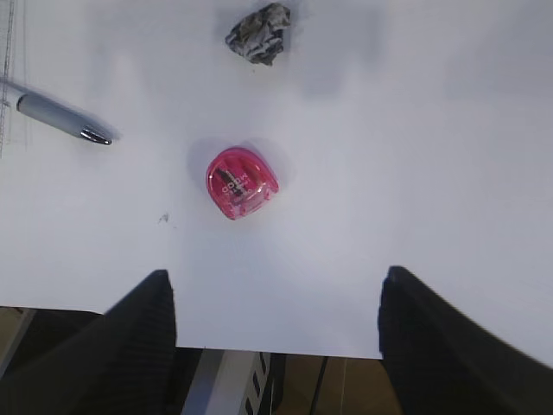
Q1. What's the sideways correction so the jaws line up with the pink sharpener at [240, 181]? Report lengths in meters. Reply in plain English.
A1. The arm's lateral step to align the jaws with the pink sharpener at [240, 181] is 0.017 meters left.

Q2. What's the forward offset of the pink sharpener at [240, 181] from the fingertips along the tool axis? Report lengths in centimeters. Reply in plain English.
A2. To be level with the pink sharpener at [240, 181], the gripper must still advance 13.1 centimeters.

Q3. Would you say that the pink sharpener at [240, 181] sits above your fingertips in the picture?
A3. Yes.

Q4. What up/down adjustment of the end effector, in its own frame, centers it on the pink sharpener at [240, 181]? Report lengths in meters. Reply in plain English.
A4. The gripper's vertical error to the pink sharpener at [240, 181], expressed in its own frame, is 0.025 meters down.

